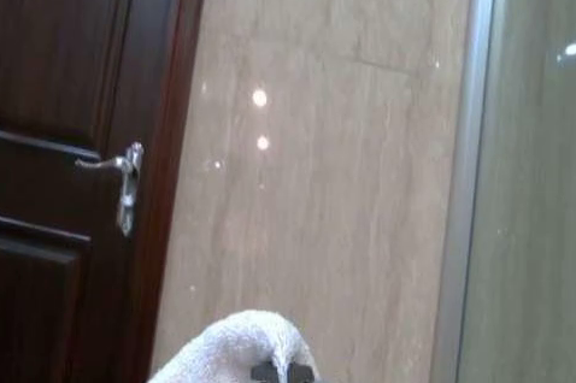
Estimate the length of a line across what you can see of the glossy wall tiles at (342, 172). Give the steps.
Actual size ≈ 53.6 cm
Edge pixels: (182, 155), (449, 184)
Size in the image = √((449 - 182)² + (184 - 155)²) = 269 px
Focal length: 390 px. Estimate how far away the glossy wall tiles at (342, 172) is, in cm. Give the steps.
Depth = focal length · actual size / size in the image = 390 · 53.6 / 269 = 77.7 cm
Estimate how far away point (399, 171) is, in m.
0.779
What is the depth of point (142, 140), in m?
0.867
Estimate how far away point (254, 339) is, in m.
0.216
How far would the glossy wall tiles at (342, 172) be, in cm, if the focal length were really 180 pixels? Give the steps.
Depth = focal length · actual size / size in the image = 180 · 53.6 / 269 = 35.9 cm
